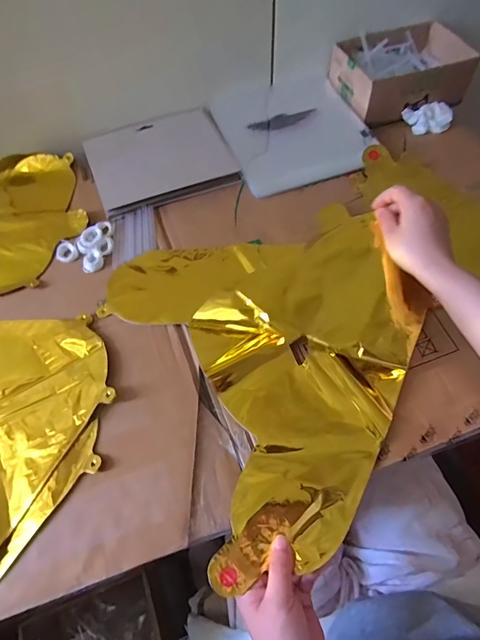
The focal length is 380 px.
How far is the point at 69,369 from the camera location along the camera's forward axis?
0.41 meters

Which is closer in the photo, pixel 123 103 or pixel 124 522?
pixel 124 522

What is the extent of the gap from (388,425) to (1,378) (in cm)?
41.6

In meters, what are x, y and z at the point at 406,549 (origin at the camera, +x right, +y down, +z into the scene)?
(0.203, 0.281, 0.440)

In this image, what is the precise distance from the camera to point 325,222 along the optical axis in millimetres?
503

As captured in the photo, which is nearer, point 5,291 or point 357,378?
point 357,378

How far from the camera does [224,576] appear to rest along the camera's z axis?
12.28 inches

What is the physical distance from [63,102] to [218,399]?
1.878 feet

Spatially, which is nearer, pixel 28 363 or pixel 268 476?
pixel 268 476

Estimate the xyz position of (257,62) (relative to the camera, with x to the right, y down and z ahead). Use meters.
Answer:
(0.028, -0.410, 0.633)

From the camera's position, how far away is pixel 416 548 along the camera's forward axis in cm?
43.6

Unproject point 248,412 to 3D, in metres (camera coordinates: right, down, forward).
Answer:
(0.009, 0.096, 0.383)

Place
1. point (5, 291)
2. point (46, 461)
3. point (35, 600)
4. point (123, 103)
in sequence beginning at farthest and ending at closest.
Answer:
point (123, 103) → point (5, 291) → point (46, 461) → point (35, 600)

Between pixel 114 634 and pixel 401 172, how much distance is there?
94.0 cm

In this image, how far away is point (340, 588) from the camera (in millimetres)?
441

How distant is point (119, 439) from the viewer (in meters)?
0.37

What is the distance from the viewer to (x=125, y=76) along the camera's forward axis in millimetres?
651

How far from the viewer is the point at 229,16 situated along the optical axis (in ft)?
1.95

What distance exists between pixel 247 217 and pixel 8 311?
0.33 metres

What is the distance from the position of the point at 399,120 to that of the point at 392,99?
0.114ft

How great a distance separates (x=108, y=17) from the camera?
59.8cm

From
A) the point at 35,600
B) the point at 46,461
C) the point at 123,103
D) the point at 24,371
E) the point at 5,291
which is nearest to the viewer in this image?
the point at 35,600
